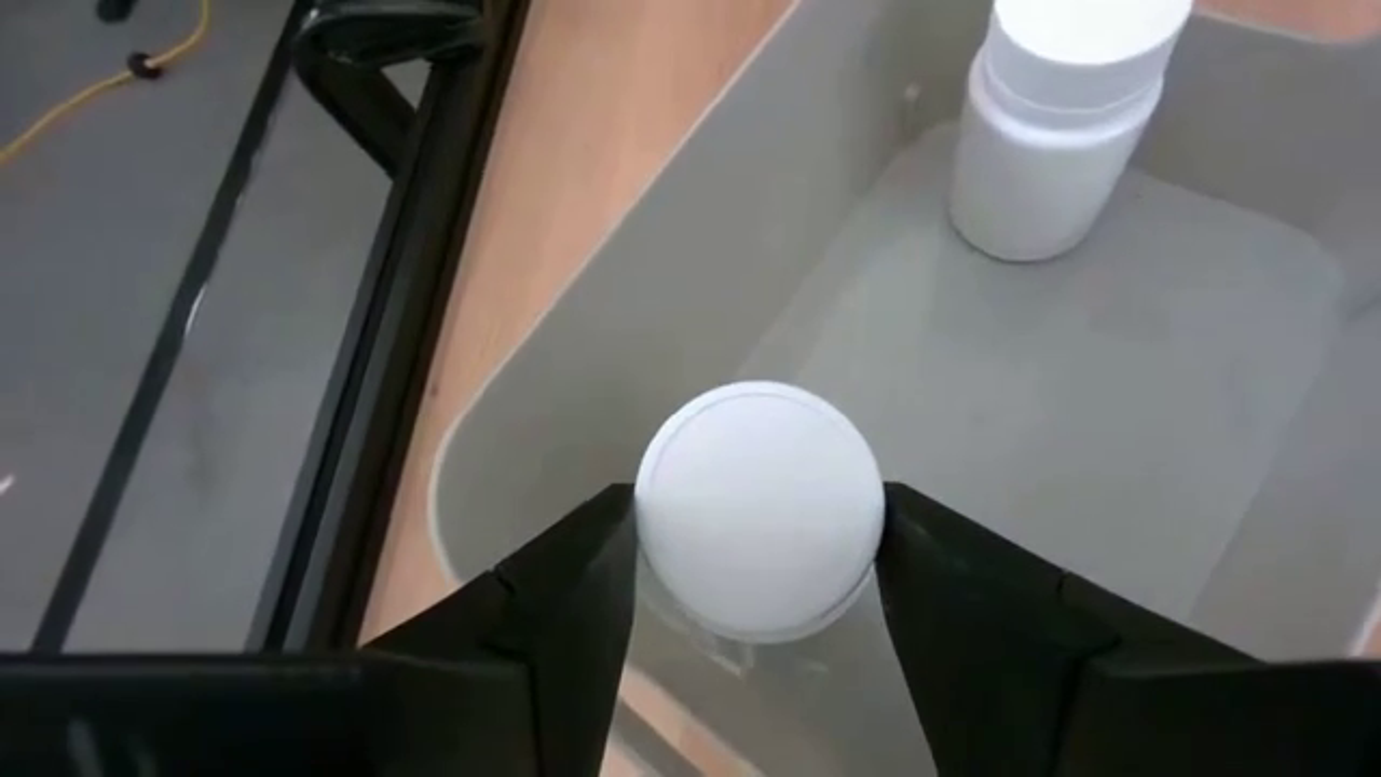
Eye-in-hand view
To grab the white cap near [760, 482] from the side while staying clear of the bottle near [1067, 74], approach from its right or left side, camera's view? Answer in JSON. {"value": "left"}
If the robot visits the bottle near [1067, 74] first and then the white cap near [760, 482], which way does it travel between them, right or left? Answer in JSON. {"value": "left"}
